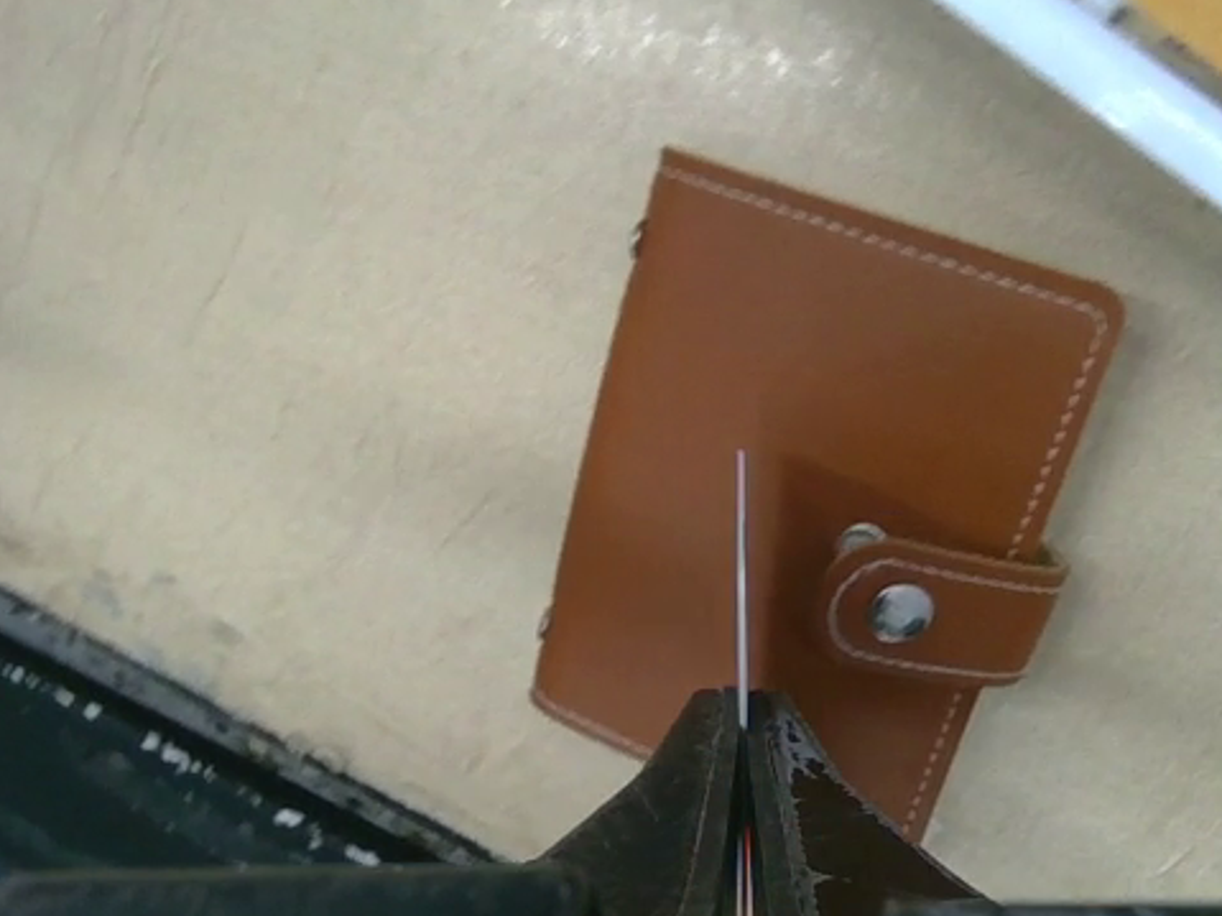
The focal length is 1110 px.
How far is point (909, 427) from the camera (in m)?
0.174
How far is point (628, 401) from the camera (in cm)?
18.9
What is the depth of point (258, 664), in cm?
24.8
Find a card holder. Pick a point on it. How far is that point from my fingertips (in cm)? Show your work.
Where the fingertips would meet: at (746, 727), depth ≈ 14.8 cm
Card holder: at (840, 343), depth ≈ 17.3 cm
Ahead = object depth − fingertip depth = 17.3 − 14.8 = 2.5 cm
Right of the fingertips ≈ 1.4 cm
Down from the fingertips ≈ -5.5 cm
Distance = √(ahead² + right² + down²) = √(2.5² + 1.4² + (-5.5)²) = 6.2 cm
